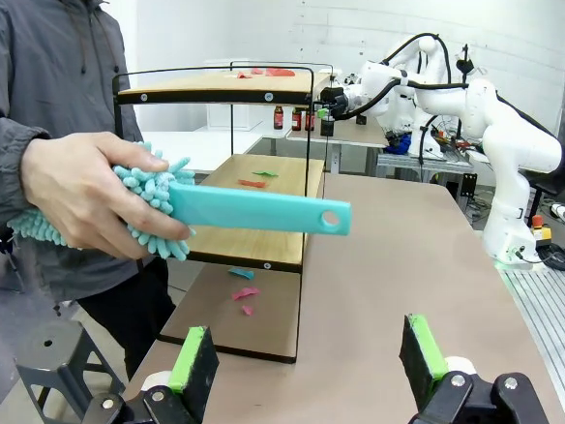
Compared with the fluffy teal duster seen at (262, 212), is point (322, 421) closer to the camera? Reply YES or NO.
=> NO
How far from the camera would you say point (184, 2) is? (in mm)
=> I'd estimate 2163mm.
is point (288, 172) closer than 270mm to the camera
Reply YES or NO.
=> NO
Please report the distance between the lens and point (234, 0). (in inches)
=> Estimated at 118.0in.
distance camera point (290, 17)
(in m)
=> Close to 3.025m.
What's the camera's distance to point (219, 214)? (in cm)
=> 25.2cm from the camera.
